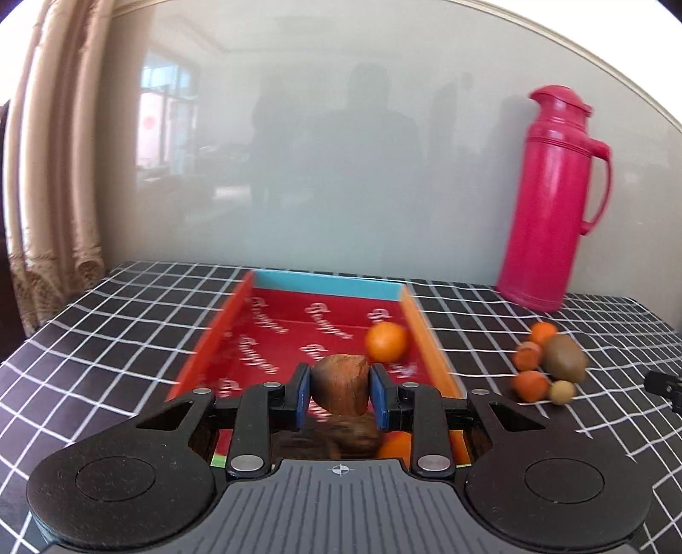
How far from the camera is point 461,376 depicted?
0.288 metres

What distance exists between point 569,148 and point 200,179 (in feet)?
1.988

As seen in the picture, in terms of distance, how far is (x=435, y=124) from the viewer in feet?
1.504

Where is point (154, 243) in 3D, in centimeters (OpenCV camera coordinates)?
(-35.1, -9.5, 52.3)

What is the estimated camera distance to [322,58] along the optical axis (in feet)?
1.355

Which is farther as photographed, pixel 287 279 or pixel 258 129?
pixel 258 129

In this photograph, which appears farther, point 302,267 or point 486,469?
point 302,267

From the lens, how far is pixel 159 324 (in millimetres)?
311

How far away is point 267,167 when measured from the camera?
48.4cm

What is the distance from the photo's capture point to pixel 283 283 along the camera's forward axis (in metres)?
0.336

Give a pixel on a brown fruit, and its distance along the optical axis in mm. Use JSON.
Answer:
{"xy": [340, 385], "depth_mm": 128}

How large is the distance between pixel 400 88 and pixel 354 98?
79 millimetres

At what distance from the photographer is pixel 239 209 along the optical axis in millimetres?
508

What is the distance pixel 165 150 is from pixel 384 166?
0.385m

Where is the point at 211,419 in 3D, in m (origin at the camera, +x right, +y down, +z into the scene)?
(-0.040, 0.038, 0.086)

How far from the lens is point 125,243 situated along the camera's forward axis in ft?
1.699

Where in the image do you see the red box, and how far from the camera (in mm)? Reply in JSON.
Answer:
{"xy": [298, 324], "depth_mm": 346}

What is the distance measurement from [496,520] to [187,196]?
0.582 m
